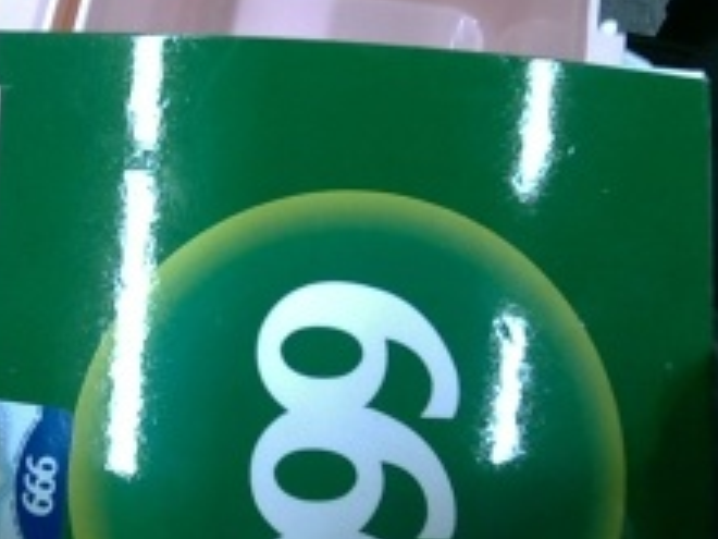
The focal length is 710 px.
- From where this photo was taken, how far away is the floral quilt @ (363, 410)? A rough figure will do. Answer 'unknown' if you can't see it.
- unknown
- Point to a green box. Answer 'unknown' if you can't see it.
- (337, 364)
